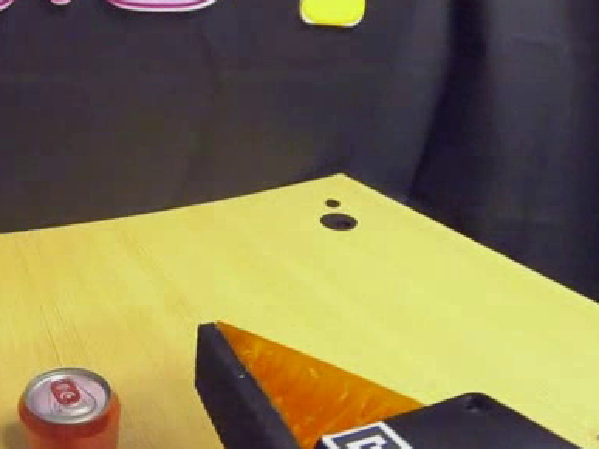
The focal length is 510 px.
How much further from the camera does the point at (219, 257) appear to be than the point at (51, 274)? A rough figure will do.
111 millimetres.

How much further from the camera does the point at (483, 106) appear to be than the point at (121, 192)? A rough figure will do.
283 millimetres.

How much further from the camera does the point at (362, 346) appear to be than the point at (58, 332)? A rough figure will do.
82 millimetres.

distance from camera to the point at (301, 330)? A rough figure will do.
I'd estimate 534 millimetres.

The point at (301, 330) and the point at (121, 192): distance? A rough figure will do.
320 millimetres or so.

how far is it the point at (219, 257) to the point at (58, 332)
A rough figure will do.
I'd say 238 millimetres.

